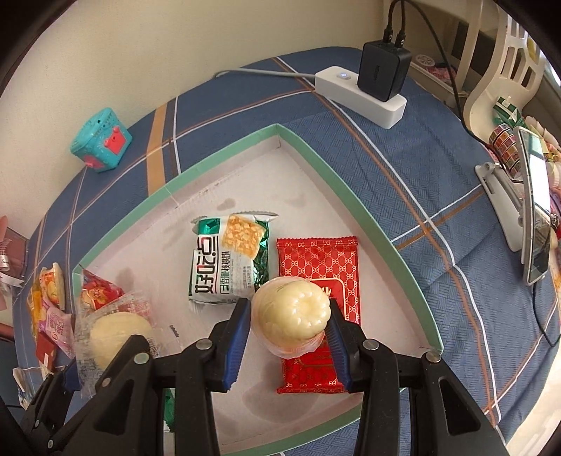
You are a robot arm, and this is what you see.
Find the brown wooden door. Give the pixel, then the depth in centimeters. This image doesn't seem to have a brown wooden door in it.
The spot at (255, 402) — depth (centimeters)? The depth at the spot at (255, 402) is 13.3 centimetres.
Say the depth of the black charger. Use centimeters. By my estimate, the black charger is 17.1 centimetres from the camera.
